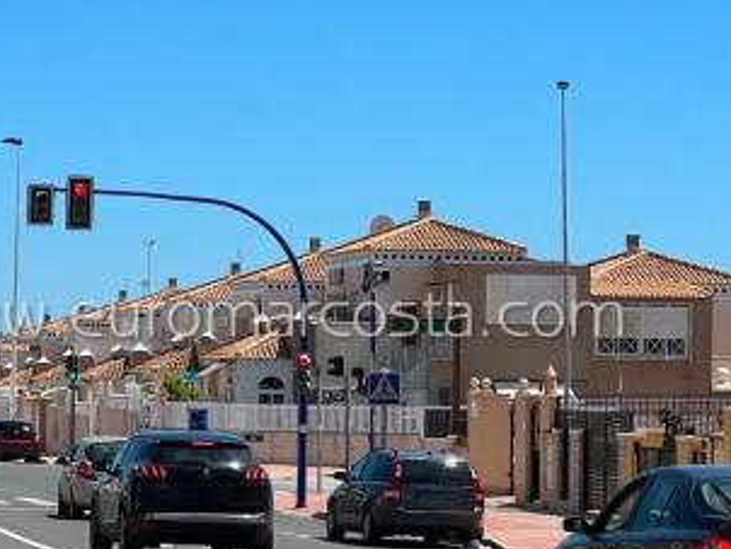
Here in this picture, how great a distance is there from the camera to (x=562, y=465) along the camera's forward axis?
1860 inches

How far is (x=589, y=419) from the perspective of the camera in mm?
46481

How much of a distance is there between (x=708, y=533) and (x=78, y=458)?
26.7 metres

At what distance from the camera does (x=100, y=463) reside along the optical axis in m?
38.3

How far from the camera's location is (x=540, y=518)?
44459 mm

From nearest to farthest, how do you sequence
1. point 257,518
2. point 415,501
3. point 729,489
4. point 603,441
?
1. point 729,489
2. point 257,518
3. point 415,501
4. point 603,441

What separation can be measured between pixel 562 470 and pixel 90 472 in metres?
12.1

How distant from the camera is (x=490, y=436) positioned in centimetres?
5309

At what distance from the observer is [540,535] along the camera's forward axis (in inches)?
1529

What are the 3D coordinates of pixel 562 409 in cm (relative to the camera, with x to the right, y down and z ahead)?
(419, 289, 4837)

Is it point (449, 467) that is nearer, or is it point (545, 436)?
point (449, 467)

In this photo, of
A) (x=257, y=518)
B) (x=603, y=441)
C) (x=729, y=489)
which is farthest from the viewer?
(x=603, y=441)

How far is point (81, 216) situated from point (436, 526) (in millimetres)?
13690

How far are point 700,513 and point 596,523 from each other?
173 cm

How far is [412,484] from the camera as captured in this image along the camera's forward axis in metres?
35.4

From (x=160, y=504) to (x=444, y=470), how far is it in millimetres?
8660

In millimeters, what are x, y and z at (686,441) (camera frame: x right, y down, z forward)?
(5774, 3012, 41058)

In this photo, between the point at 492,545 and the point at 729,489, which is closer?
the point at 729,489

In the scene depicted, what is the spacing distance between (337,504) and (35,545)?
692 centimetres

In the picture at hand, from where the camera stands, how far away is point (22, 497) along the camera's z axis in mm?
49855

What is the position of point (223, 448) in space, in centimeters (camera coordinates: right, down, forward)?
(-179, 220, 2852)

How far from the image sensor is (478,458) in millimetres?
53192

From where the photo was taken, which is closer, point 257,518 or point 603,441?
point 257,518
